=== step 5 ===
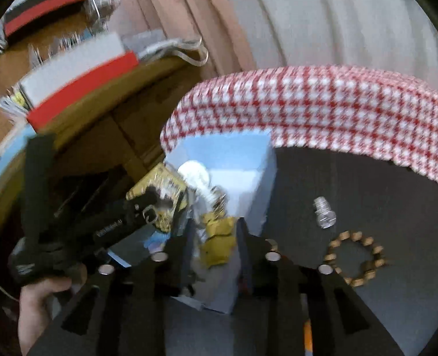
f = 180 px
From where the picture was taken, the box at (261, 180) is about 176 mm away.
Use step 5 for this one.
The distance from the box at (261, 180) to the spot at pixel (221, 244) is 83 mm.
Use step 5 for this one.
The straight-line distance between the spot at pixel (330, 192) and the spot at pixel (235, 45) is 650 mm.
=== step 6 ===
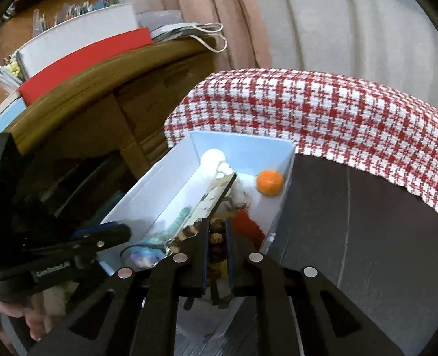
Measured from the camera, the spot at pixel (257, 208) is 216 mm away.
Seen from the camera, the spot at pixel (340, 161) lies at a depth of 238 mm.
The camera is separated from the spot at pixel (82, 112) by 228 mm.
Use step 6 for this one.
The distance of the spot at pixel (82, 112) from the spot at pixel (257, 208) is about 326 mm.
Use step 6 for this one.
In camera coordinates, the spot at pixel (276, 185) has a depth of 206 mm.
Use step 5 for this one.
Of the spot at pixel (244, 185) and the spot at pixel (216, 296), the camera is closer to the spot at pixel (216, 296).
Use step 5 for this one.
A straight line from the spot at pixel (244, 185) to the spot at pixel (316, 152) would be 138 mm long.
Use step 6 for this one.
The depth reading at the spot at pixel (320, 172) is 236 mm.
